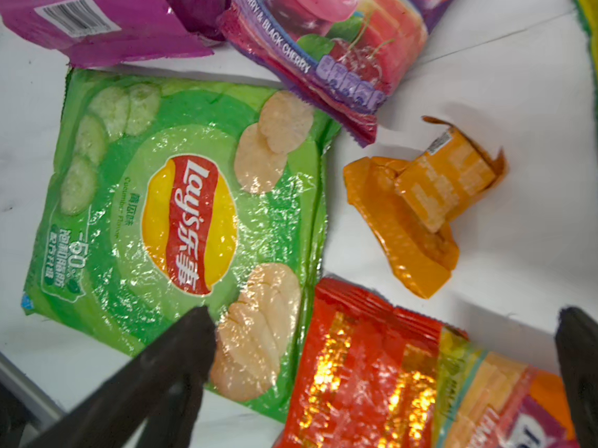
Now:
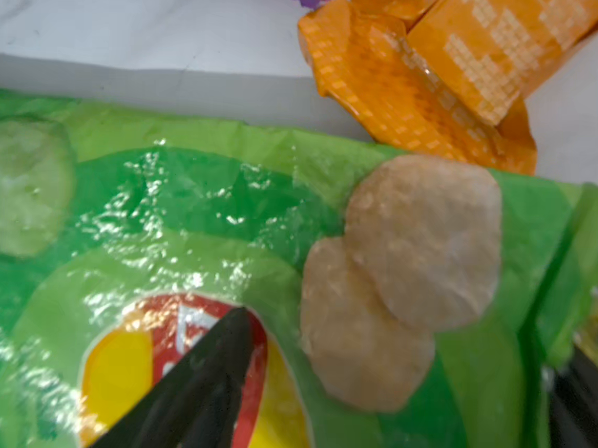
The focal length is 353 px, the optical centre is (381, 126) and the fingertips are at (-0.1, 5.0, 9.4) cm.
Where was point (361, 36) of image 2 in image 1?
[374, 177]
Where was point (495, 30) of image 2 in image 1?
[437, 183]
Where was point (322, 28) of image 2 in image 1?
[354, 171]
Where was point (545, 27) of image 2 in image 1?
[461, 184]
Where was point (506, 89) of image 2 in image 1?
[441, 214]
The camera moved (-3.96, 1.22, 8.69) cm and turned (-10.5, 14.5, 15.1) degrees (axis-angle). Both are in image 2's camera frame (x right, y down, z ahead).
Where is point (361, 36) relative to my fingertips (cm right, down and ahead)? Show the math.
Same point in image 1: (374, 177)
Lens distortion: small, but non-square pixels can throw off triangulation
Estimated depth ≈ 8.7 cm
Right of the camera = (x − centre x) × depth ÷ focal length = (361 − 381) × 8.7 ÷ 353 = -0.5 cm
Down from the camera = (y − centre y) × depth ÷ focal length = (36 − 126) × 8.7 ÷ 353 = -2.2 cm
Offset = (right, down, depth) − fingertips = (-0.5, -2.2, 8.7) − (-0.1, 5.0, 9.4) = (-0.4, -7.2, -0.7) cm
Between the fingers? no
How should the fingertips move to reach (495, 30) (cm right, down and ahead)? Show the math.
Same point in image 1: (437, 183)
Lens distortion: small
Corrected for the turn = (437, 183) rotated by (10.5, -14.5, -15.1) degrees = (352, 113)
Parallax in x = 352 − 495 = -143 px
Pixels from centre = 352 − 381 = -29 px
Depth = (focal length × move right − pixels from centre × move ahead) ÷ parallax = (353 × (-3.96) − (-29) × 8.69) ÷ (-143) = (-1397.88 − (-252.01)) ÷ (-143) = -1145.87 ÷ (-143) = 8.0 cm
Right of the camera = (x − centre x) × depth ÷ focal length = (495 − 381) × 8.0 ÷ 353 = 2.6 cm
Down from the camera = (y − centre y) × depth ÷ focal length = (30 − 126) × 8.0 ÷ 353 = -2.2 cm
Offset = (right, down, depth) − fingertips = (2.6, -2.2, 8.0) − (-0.1, 5.0, 9.4) = (2.7, -7.2, -1.4) cm
Between the fingers? no
